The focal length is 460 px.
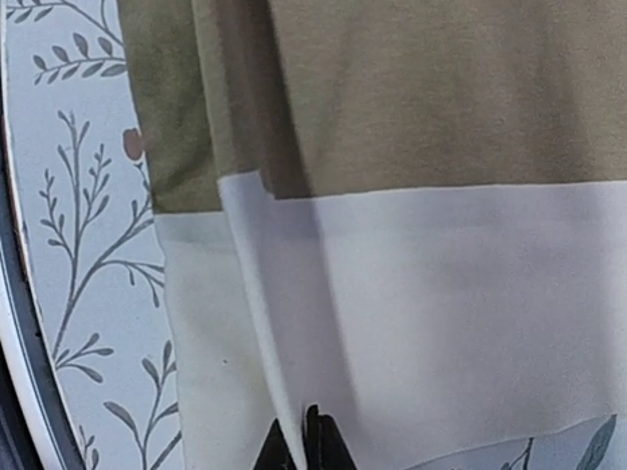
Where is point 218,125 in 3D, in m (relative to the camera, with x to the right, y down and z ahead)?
(-0.022, -0.026, 0.104)

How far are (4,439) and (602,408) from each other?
0.651ft

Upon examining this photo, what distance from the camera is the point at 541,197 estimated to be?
0.375ft

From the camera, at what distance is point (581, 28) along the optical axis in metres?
0.112

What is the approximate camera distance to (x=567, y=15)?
0.111 m

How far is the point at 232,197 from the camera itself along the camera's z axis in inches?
4.14

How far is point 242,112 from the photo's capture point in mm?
106

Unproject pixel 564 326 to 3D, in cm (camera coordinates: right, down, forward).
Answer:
(7.1, 2.7, 11.6)

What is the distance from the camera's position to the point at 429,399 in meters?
0.116

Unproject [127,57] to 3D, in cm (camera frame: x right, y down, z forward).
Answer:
(-5.0, -4.7, 10.9)

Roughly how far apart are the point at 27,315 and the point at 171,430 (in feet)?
0.202

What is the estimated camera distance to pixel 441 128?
0.112 meters

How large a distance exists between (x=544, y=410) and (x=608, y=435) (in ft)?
0.110

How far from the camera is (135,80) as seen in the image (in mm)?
109

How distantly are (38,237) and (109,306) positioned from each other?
0.028 meters

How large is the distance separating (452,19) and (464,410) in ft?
0.348

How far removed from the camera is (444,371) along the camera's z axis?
0.115 meters

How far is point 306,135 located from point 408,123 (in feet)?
0.085
